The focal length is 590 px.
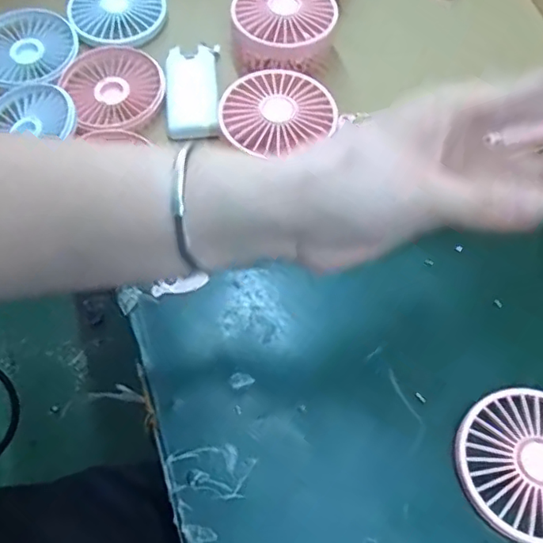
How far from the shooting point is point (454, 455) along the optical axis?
0.362m

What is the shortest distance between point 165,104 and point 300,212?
255 millimetres

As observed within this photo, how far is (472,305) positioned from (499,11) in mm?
329

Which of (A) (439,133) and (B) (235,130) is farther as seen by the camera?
(B) (235,130)

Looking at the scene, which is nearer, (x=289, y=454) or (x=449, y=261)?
(x=289, y=454)

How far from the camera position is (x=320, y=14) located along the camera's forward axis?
0.481 metres

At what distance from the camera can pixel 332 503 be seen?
0.355m

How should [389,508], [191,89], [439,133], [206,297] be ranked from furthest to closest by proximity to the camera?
[191,89], [206,297], [389,508], [439,133]

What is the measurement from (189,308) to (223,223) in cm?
15.4

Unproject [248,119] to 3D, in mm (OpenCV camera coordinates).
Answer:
(-17, -111, 432)

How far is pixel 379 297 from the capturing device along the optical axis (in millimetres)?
413

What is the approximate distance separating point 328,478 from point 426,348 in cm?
10.7

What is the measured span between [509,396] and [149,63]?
371mm

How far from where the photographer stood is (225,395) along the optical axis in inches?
15.09

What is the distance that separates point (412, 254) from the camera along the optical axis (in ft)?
1.408

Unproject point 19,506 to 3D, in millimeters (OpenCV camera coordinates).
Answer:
(-179, 167, 413)

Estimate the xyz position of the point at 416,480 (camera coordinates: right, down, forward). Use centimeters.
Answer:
(8.5, 12.3, 35.8)

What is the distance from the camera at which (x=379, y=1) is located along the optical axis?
56.2 cm

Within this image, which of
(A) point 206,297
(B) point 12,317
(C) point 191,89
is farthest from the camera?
(B) point 12,317

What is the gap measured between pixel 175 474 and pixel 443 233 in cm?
25.1

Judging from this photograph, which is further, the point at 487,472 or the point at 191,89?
the point at 191,89

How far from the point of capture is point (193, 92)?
1.580 feet

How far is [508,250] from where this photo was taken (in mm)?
437
